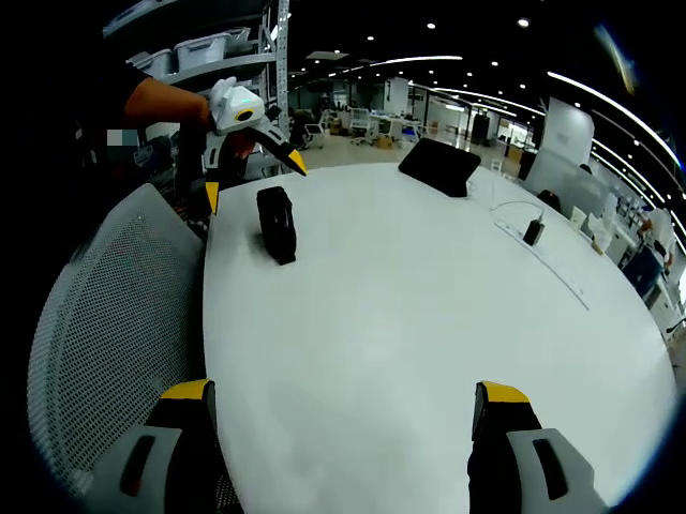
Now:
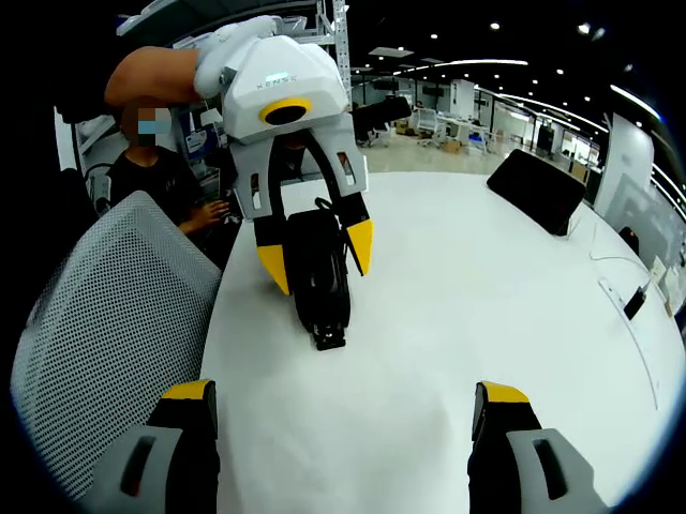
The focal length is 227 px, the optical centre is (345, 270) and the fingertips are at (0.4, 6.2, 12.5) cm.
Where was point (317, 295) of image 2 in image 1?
[278, 228]
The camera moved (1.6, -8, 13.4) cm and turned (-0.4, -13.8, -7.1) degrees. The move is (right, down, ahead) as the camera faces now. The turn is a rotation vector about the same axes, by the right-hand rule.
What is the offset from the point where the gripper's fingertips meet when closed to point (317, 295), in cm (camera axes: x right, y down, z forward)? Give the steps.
In image 1: (278, 228)
Lens distortion: small
Without the rotation = (278, 228) rotated by (0.4, 13.8, 7.1) degrees = (340, 224)
Shift in y = 224 - 295 = -71 px
Pixels from centre = 224 - 270 = -46 px
Depth = (focal length · move down - pixels from centre · move ahead) / shift = (227 · (-8) - (-46) · 13.4) / (-71) = (-1816 - (-616.4)) / (-71) = -1199.6 / (-71) = 16.9 cm
Right of the camera = (x - centre x) · depth / focal length = (317 - 345) · 16.9 / 227 = -2.1 cm
Down from the camera = (y - centre y) · depth / focal length = (295 - 270) · 16.9 / 227 = 1.9 cm
From the fingertips = (right, down, depth) - fingertips = (-2.1, 1.9, 16.9) - (0.4, 6.2, 12.5) = (-2.5, -4.3, 4.4) cm
Between the fingers? no
